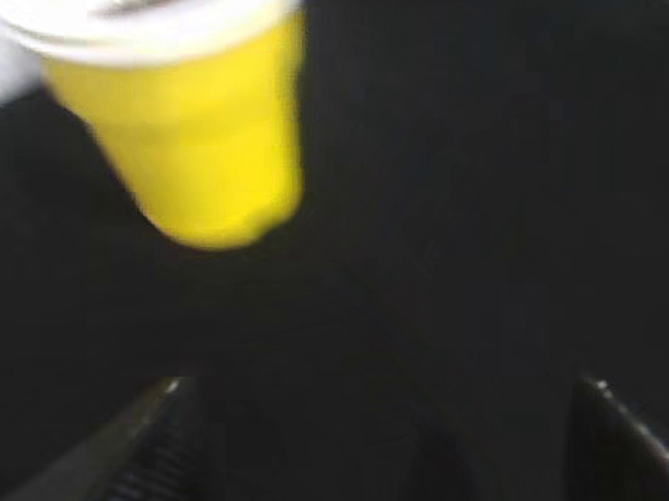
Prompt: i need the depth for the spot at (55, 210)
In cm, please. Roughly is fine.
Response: Roughly 22 cm.

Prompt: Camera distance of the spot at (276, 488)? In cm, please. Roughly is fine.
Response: Roughly 16 cm from the viewpoint.

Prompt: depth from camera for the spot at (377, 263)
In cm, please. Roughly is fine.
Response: The depth is 20 cm.

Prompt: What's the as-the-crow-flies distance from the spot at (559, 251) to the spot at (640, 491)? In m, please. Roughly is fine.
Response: About 0.11 m apart.

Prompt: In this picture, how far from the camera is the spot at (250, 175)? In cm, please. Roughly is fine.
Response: Roughly 20 cm from the viewpoint.

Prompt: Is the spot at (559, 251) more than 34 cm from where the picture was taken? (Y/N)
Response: N

